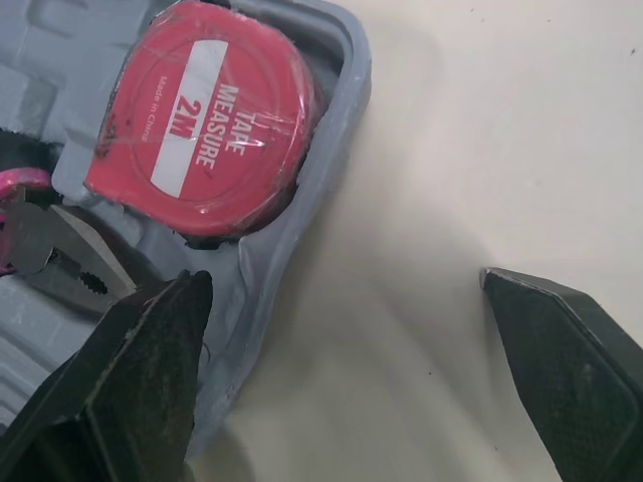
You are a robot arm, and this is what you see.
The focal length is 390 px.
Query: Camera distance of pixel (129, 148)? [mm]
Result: 91 millimetres
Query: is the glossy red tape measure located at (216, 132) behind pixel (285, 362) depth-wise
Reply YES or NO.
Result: NO
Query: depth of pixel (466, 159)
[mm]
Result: 99 millimetres
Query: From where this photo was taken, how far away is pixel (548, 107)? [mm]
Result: 95 millimetres
